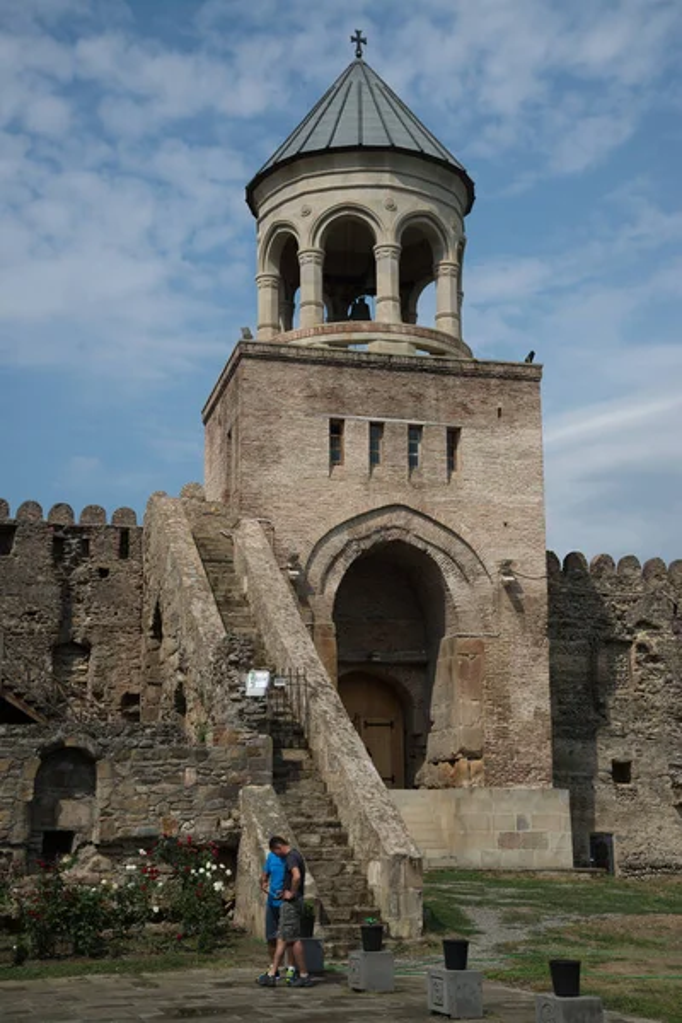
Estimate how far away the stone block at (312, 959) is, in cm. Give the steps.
Edges: (311, 937), (317, 975)
Real span ~ 34.4 cm
Apparent span = sqrt((317 - 311)**2 + (975 - 937)**2) = 38 px
Focal length ~ 1350 px
Distance from the camera = focal length * real span / apparent span = 1350 * 34.4 / 38 = 1222.1 cm
